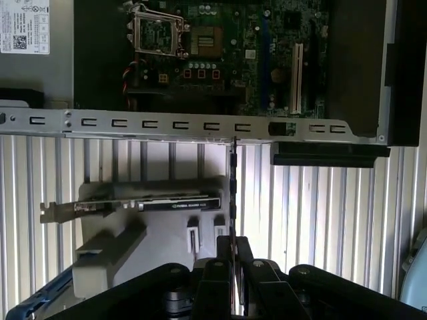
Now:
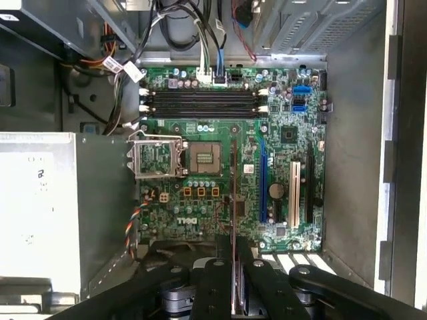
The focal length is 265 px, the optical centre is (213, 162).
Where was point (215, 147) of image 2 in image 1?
[216, 29]
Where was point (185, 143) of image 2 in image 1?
[186, 25]
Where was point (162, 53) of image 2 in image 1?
out of view
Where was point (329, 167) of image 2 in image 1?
[333, 50]
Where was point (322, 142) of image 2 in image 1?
[326, 27]
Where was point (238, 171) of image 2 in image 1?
[239, 56]
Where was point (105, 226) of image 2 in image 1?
[102, 68]
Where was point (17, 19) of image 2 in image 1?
out of view
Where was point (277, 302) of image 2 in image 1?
on the gripper
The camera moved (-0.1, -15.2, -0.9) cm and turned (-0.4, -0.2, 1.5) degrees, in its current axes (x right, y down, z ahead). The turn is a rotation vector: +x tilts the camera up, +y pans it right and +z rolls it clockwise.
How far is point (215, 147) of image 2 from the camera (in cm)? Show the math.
Match in image 1: (216, 29)
Lens distortion: small
Without the rotation = (216, 29) rotated by (0.4, 0.2, -1.5) degrees = (213, 27)
Disparity in y = 27 - 147 = -120 px
Pixels from centre = 27 - 162 = -135 px
Depth = (focal length * move down - pixels from centre * move ahead) / disparity = (265 * (-15.2) - (-135) * (-0.9)) / (-120) = (-4028 - 121.5) / (-120) = -4149.5 / (-120) = 34.6 cm
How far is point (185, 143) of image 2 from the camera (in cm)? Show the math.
Match in image 1: (186, 25)
Lens distortion: small
Without the rotation = (186, 25) rotated by (0.4, 0.2, -1.5) degrees = (183, 23)
Disparity in y = 23 - 143 = -120 px
Pixels from centre = 23 - 162 = -139 px
Depth = (focal length * move down - pixels from centre * move ahead) / disparity = (265 * (-15.2) - (-139) * (-0.9)) / (-120) = (-4028 - 125.1) / (-120) = -4153.1 / (-120) = 34.6 cm
